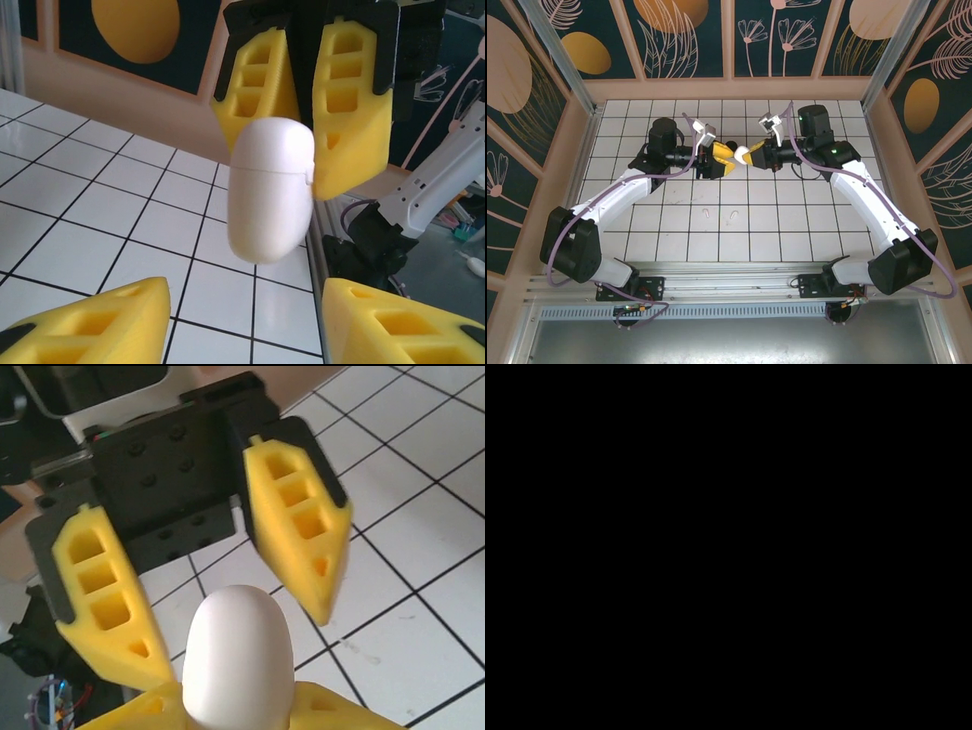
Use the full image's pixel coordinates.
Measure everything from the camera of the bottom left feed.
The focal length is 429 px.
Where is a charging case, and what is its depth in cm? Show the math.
Position in the image: (235, 659)
Opposite edges: (183, 697), (293, 697)
Size in the image = 293 − 183 = 110 px
Actual size ≈ 2.0 cm
Distance from the camera = focal length × actual size ÷ size in the image = 429 × 2.0 ÷ 110 = 7.8 cm
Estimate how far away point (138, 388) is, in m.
0.133
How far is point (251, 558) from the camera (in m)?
0.551
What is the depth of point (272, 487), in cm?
14.1
